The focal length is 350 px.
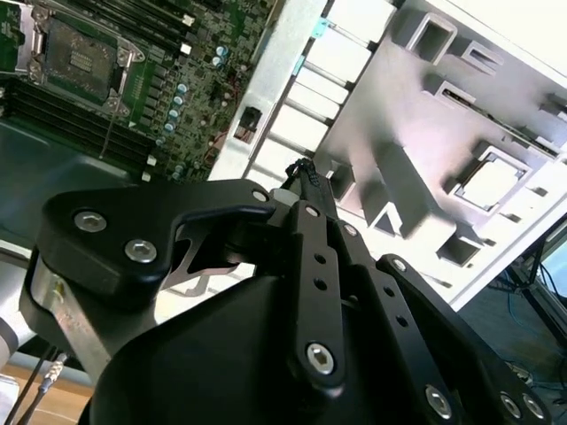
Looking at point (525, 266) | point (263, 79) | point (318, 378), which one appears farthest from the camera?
point (525, 266)

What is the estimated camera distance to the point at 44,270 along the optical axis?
0.077m

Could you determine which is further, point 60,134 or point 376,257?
point 376,257

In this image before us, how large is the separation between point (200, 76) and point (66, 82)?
127mm

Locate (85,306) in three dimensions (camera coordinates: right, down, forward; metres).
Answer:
(-0.040, 0.020, 0.071)

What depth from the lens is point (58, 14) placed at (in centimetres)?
29.4

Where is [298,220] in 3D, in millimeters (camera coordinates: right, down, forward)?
(5, 4, 111)

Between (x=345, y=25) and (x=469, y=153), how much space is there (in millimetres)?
181

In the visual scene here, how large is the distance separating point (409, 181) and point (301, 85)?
137 millimetres

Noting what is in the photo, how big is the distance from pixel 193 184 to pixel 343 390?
0.071 m

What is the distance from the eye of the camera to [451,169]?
37.2cm

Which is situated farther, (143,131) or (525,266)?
(525,266)

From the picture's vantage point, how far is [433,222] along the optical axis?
242 millimetres

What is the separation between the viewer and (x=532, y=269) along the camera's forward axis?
1116 mm

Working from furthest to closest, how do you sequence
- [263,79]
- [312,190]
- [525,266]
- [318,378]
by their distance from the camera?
[525,266] > [263,79] > [312,190] > [318,378]

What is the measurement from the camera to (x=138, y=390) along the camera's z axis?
53 millimetres

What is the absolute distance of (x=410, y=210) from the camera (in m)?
0.268

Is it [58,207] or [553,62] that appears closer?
[58,207]

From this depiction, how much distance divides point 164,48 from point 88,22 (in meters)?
0.067

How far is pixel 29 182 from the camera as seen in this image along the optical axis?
0.301 meters

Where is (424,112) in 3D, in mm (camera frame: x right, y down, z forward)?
(139, -95, 342)

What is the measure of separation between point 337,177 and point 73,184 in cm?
25.6

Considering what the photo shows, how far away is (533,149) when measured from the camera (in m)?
0.329
